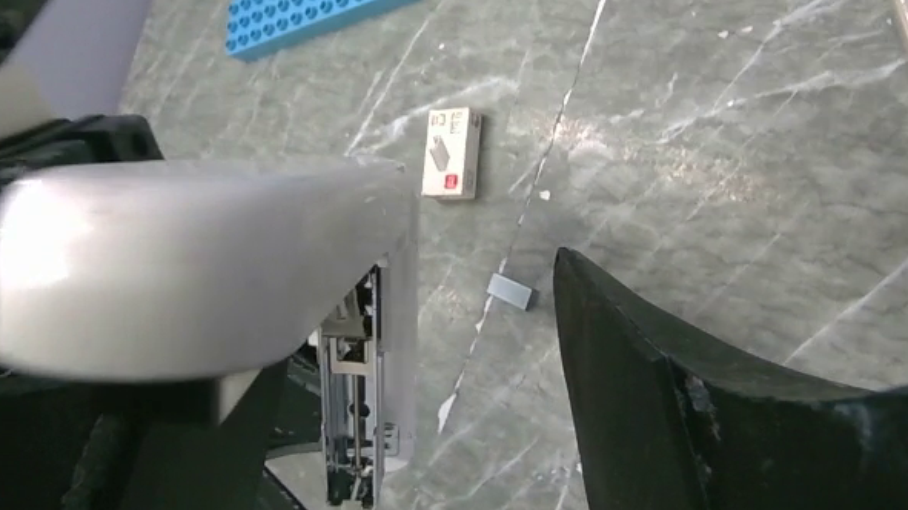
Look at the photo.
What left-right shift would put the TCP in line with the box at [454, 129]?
9mm right
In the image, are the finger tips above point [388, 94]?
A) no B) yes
A) no
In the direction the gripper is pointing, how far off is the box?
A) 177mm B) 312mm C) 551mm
A) 177mm
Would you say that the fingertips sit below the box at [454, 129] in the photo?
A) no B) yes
B) yes
